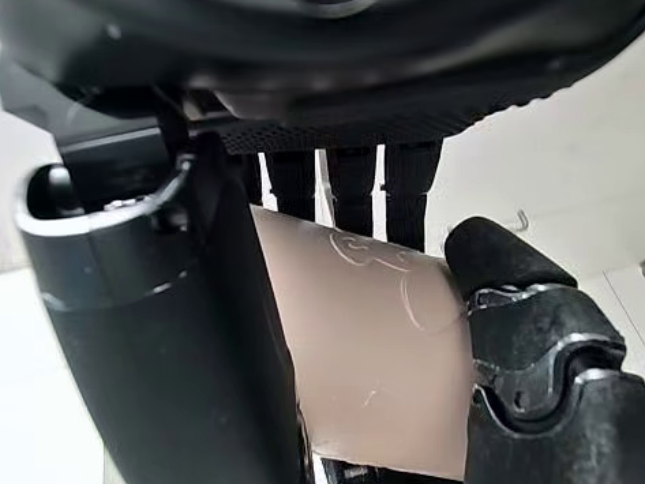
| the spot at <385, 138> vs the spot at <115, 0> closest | the spot at <115, 0> |
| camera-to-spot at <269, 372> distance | 6.5 cm |
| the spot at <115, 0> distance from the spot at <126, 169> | 1.9 cm |
